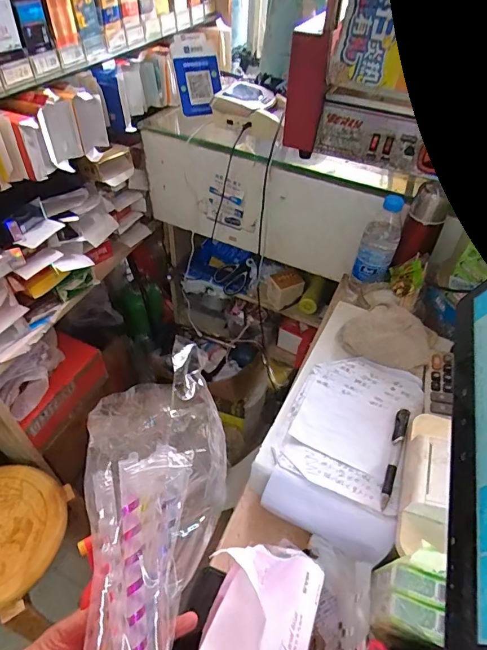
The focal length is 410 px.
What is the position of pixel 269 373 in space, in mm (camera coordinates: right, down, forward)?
(80, 152, 1278)

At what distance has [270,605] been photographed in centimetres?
38.8

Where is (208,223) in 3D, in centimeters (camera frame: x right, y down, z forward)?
(-8.6, -24.9, 100.1)

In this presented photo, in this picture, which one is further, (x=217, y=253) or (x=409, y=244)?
(x=217, y=253)

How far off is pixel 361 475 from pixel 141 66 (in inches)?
36.77

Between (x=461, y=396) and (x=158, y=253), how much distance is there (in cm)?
132.1

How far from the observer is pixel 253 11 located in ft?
4.402

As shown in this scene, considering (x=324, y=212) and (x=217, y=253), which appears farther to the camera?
(x=217, y=253)

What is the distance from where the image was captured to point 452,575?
0.299 meters

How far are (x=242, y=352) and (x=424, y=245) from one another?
2.236 ft

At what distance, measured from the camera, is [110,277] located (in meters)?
1.239

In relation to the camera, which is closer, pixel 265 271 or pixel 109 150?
pixel 109 150

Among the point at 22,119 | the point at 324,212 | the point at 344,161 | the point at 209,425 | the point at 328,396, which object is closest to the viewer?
the point at 209,425

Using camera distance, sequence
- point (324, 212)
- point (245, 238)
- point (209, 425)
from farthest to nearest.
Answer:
1. point (245, 238)
2. point (324, 212)
3. point (209, 425)

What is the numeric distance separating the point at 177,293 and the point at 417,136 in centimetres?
77.1

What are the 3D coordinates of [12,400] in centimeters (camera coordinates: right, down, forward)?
(-49.4, 16.2, 87.4)

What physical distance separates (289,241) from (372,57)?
377 millimetres

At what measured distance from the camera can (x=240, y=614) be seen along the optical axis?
1.253 feet

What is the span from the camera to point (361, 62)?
2.263 ft

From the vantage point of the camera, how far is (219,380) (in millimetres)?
1233

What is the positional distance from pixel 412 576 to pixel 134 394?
324mm

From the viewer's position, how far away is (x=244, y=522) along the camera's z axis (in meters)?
0.537

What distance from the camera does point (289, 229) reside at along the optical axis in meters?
0.917
